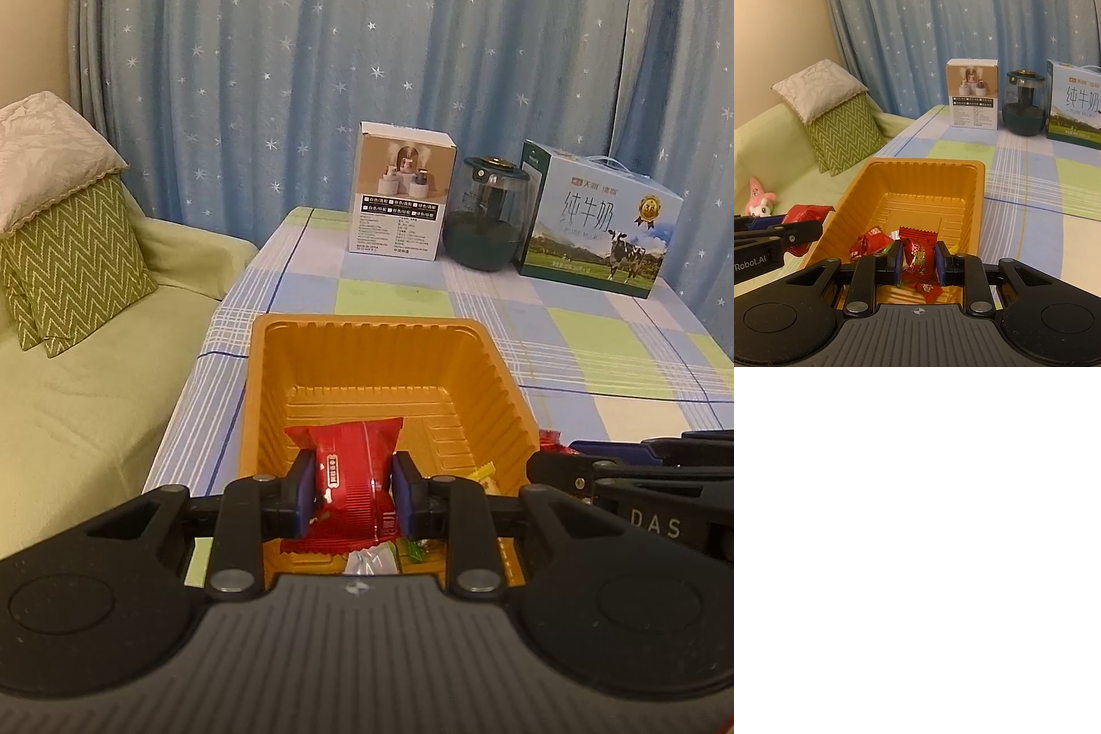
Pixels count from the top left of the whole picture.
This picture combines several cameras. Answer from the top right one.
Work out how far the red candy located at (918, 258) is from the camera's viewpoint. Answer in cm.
12.6 cm
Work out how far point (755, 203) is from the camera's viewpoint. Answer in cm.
89.4 cm
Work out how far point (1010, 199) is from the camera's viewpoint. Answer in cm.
34.2 cm
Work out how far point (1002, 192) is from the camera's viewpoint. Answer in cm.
35.7 cm
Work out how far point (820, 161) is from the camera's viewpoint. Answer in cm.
113.0 cm
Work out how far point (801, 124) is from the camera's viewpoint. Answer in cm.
103.3 cm
